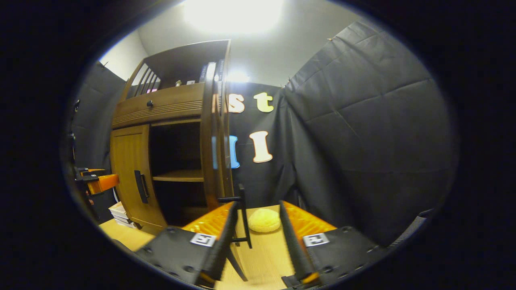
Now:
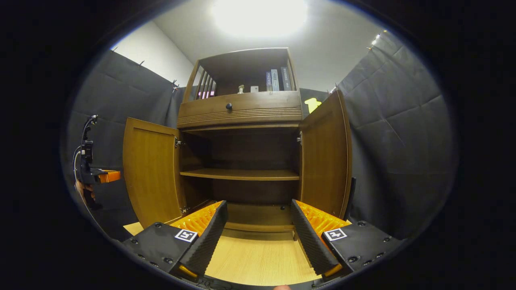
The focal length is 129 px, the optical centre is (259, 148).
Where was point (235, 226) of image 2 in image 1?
hidden
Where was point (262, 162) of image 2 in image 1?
[198, 162]
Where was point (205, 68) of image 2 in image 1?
[149, 66]
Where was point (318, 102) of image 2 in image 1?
[269, 97]
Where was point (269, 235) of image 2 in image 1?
hidden
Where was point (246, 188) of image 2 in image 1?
[185, 190]
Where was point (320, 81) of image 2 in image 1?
[276, 75]
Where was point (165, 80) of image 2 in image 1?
[121, 80]
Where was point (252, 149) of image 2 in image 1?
[186, 148]
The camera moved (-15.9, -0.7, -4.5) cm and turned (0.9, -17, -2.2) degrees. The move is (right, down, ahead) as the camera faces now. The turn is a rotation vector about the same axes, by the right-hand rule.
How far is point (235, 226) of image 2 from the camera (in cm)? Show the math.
In image 1: hidden, so can't triangulate
Estimated depth ≈ 46.8 cm
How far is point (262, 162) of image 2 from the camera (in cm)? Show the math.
In image 1: (198, 162)
Lens distortion: too large to triangulate
Estimated depth ≈ 79.2 cm
